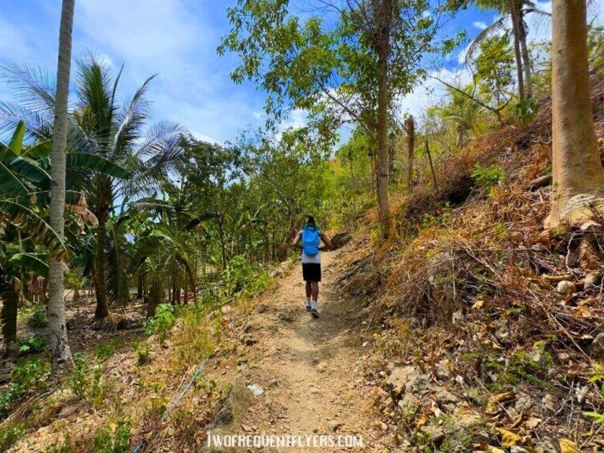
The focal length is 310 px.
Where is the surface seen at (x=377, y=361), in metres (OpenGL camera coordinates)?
(0.93, -1.67, -3.96)

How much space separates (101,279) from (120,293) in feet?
2.80

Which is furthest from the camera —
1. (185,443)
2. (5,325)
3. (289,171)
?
(289,171)

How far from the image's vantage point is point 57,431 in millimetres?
3798

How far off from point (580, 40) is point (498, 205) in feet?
6.73

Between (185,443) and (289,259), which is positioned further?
(289,259)

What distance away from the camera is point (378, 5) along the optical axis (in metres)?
6.80

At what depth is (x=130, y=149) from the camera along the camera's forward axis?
1067 centimetres

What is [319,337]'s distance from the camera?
5.10 metres

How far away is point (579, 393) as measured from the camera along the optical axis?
7.83 feet

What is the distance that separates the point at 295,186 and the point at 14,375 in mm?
12758

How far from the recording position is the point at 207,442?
2.98 metres

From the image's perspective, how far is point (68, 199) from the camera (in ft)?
25.4

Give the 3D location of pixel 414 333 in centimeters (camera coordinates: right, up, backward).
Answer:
(137, -132, -395)

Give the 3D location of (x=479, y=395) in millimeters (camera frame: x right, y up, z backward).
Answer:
(1519, -1462, -2806)

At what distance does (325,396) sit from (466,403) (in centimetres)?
151

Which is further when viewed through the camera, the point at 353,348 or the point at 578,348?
the point at 353,348

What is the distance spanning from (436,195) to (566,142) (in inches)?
145

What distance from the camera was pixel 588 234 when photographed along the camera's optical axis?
324 cm

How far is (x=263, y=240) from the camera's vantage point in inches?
849

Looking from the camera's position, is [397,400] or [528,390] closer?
[528,390]

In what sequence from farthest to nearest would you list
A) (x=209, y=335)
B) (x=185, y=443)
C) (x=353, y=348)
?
(x=209, y=335) → (x=353, y=348) → (x=185, y=443)

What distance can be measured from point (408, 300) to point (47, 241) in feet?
21.3
